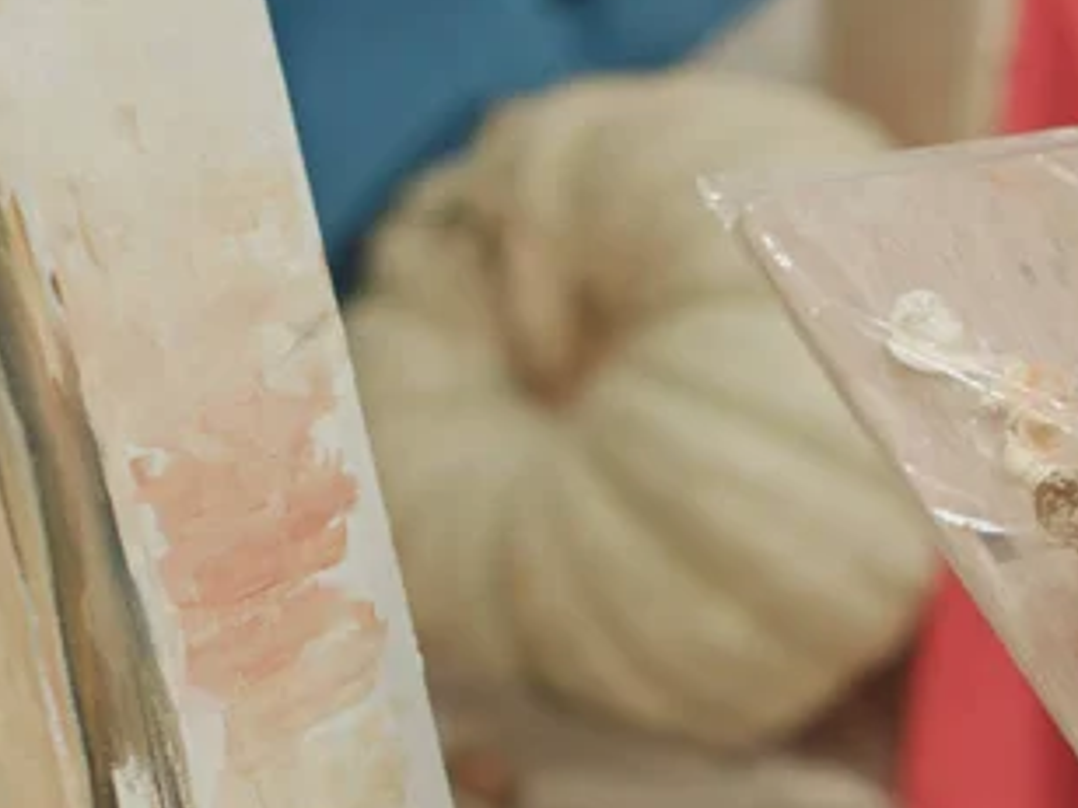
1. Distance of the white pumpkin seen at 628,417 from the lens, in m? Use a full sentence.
The distance between the lens and the white pumpkin seen at 628,417 is 1.450 m.
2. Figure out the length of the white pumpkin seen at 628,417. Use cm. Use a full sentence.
The object referred to as the white pumpkin seen at 628,417 is roughly 31.0 cm long.
